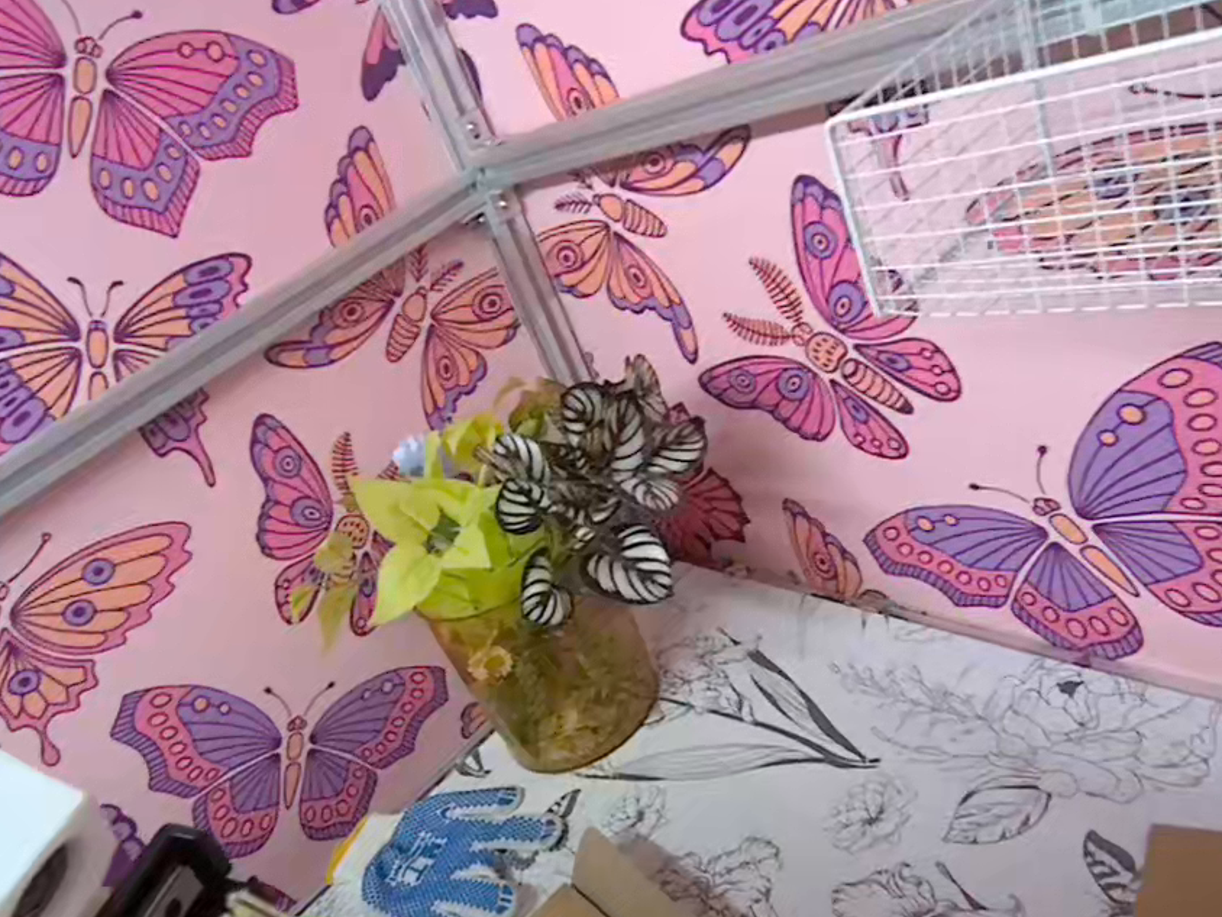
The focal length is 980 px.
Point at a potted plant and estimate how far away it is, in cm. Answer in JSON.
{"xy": [517, 514], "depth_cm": 64.8}
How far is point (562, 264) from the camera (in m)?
0.892
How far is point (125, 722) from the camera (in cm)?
78.6
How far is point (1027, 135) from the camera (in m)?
0.521
